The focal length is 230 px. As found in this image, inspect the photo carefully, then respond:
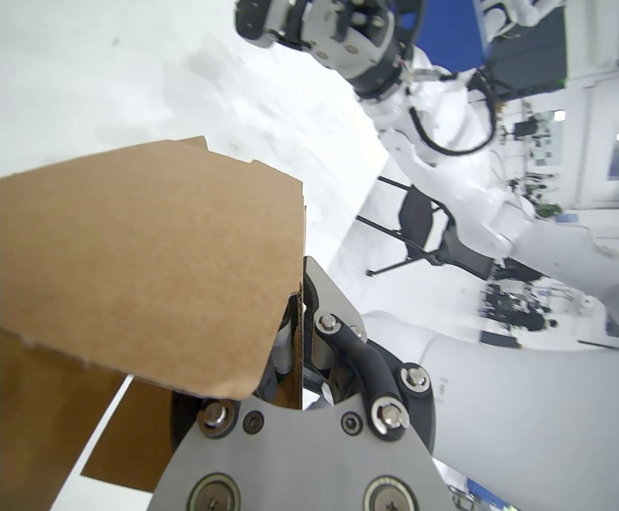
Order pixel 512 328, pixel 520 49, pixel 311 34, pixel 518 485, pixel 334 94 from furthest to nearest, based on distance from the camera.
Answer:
pixel 512 328 > pixel 520 49 > pixel 334 94 > pixel 518 485 > pixel 311 34

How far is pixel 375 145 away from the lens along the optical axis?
58.2 centimetres

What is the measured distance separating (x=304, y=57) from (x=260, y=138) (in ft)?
0.636

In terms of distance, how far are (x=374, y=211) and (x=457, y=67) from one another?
1017mm

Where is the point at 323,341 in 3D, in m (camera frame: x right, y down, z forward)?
(0.008, 0.029, 0.084)

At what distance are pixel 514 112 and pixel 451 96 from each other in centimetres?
696.7

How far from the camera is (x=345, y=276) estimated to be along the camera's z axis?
1.686 m

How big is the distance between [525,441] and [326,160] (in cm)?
53.3

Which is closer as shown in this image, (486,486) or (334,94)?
(486,486)

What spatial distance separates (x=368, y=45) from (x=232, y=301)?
233mm

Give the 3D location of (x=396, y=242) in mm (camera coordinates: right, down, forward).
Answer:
(917, -191, 2214)

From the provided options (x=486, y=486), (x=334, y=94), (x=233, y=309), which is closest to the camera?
(x=233, y=309)

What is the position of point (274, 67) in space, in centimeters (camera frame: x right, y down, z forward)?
(-4.4, -31.4, 36.0)

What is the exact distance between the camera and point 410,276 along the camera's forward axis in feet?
8.288

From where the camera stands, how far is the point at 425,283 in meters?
2.892

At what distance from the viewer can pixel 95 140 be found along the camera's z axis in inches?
8.79

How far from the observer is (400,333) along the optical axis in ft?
1.440

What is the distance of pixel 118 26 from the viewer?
0.221 meters

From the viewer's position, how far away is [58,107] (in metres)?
0.200

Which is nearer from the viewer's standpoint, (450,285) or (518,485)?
(518,485)

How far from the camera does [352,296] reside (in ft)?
5.812

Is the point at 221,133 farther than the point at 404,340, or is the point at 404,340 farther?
the point at 404,340

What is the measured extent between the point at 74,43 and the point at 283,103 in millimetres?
272
